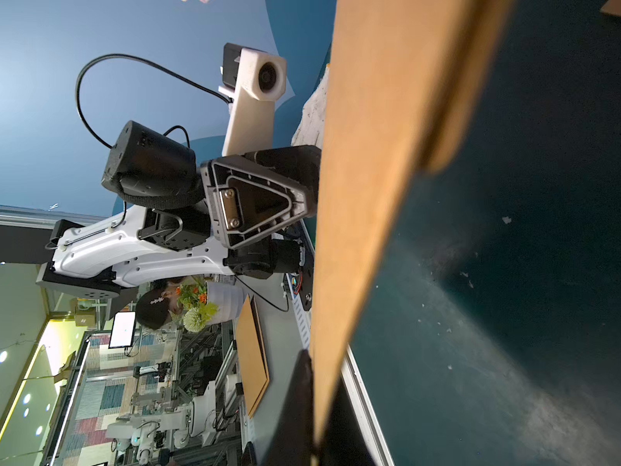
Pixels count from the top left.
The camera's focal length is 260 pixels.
[request] What's the z-distance of pixel (606, 239) from the camera? Round it.
[reply] The depth is 0.17 metres.
[request] Which sits further from the lens, pixel (571, 176) or pixel (202, 47)?
[reply] The more distant is pixel (202, 47).
[request] What depth would a depth sensor at the camera report for pixel (281, 421)? Round it.
[reply] About 0.07 metres.
[request] Which object has the greater depth, pixel (539, 19) or pixel (130, 46)?
[reply] Pixel (130, 46) lies farther out.
[request] Let me know the depth of pixel (411, 257). Round it.
[reply] 0.31 metres, roughly.
[request] If you stretched a string from pixel (606, 239) straight to pixel (411, 257), how long would it be? Round it.
[reply] 0.16 metres
[request] Estimate the true distance between pixel (281, 421) and pixel (539, 19). Round it.
[reply] Roughly 0.33 metres in a straight line.
